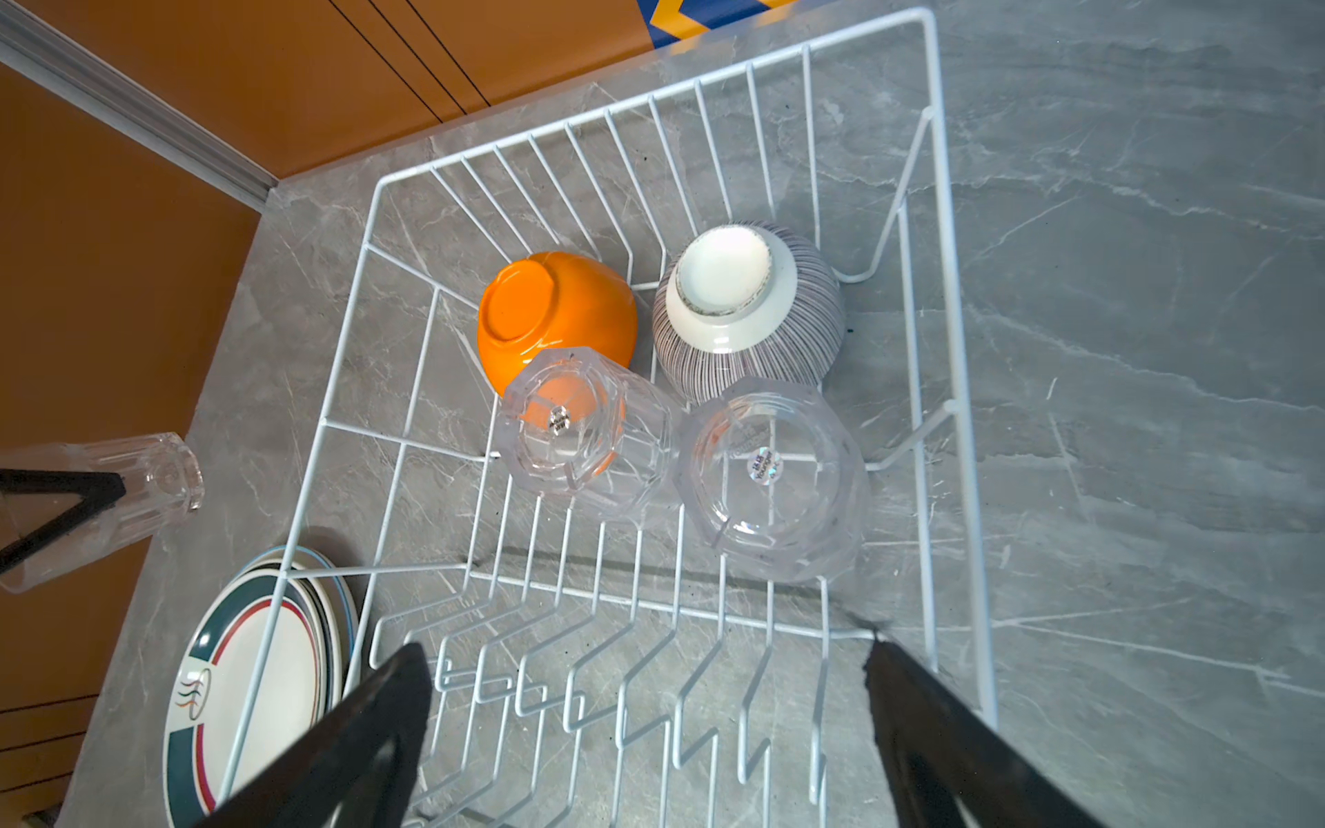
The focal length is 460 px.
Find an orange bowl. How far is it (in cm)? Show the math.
Position in the image: (559, 300)
Opposite edges: (478, 332), (634, 299)
Span in pixels = √((634 − 478)² + (332 − 299)²) = 159 px
Real span ≈ 10.0 cm
Depth = focal length × real span ÷ span in pixels = 460 × 10.0 ÷ 159 = 28.9 cm
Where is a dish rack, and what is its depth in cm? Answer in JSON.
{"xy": [683, 642], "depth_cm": 27.3}
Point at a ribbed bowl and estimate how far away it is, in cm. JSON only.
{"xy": [793, 355], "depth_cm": 23.1}
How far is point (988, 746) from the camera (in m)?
0.065
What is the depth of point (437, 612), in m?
0.348
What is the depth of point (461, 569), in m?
0.348
